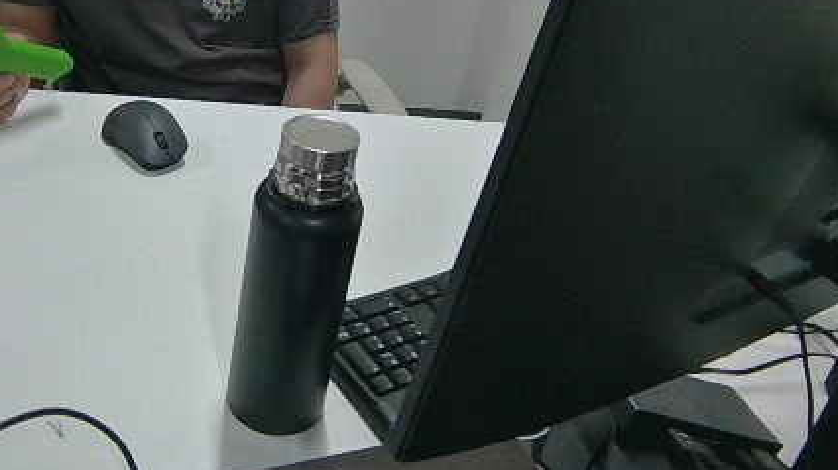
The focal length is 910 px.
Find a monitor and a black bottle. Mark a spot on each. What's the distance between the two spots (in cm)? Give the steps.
Monitor: pixel (736, 44), depth ≈ 37.4 cm
Black bottle: pixel (307, 207), depth ≈ 55.3 cm
Gap across the image ≈ 19.5 cm
Depth gap = 55.3 - 37.4 = 17.9 cm
Distance = sqrt(gap across the image^2 + depth gap^2) = sqrt(19.5^2 + 17.9^2) = 26.5 cm
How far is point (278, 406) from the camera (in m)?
0.62
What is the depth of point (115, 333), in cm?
69.4
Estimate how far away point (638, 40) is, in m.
0.34
